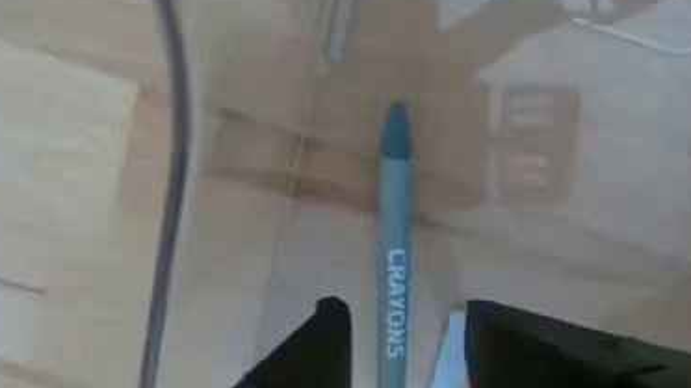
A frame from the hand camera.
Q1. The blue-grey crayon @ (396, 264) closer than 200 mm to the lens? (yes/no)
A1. Yes

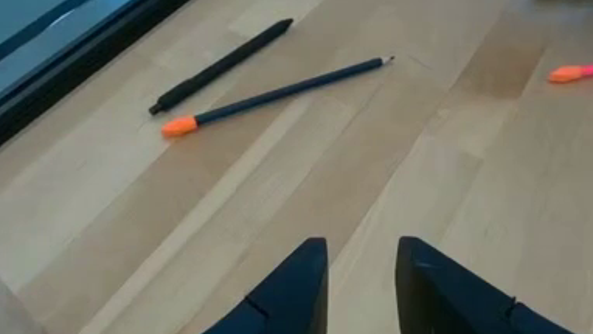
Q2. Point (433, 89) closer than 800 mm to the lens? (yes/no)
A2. Yes

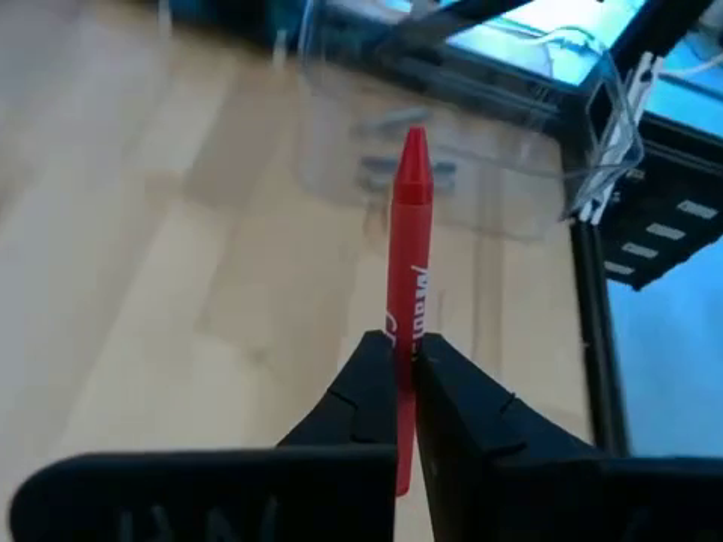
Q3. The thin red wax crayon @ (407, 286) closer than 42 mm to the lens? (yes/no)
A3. No

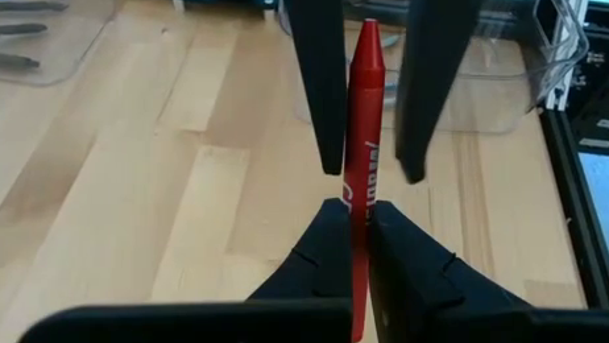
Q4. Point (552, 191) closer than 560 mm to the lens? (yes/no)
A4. Yes

